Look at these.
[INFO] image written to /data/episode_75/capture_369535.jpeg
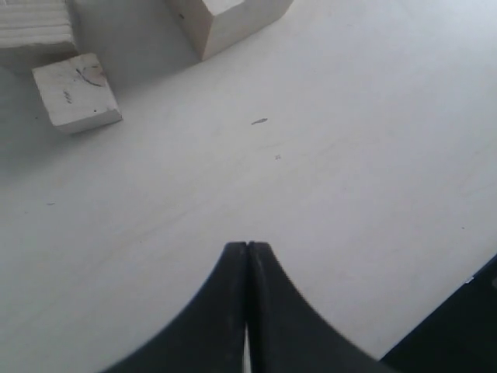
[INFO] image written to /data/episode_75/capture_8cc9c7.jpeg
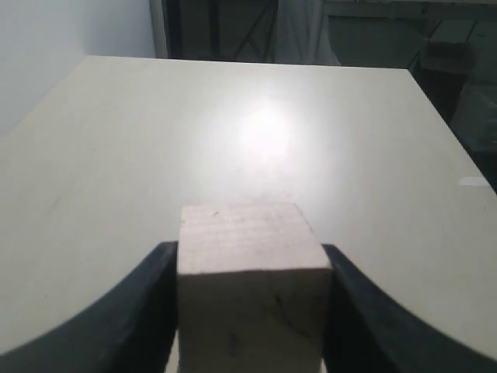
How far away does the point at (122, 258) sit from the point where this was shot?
~398 millimetres.
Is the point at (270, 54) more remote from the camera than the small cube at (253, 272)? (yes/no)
Yes.
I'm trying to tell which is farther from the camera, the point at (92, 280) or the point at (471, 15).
The point at (471, 15).
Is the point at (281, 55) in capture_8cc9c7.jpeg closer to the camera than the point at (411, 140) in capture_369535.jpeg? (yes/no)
No.
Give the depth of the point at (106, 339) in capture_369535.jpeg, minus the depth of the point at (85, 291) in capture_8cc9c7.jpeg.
-90 millimetres.
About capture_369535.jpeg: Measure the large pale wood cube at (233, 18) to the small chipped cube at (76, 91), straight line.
~110 millimetres.
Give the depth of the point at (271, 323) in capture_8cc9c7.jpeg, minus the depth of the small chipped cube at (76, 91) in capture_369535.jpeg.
-142 millimetres.
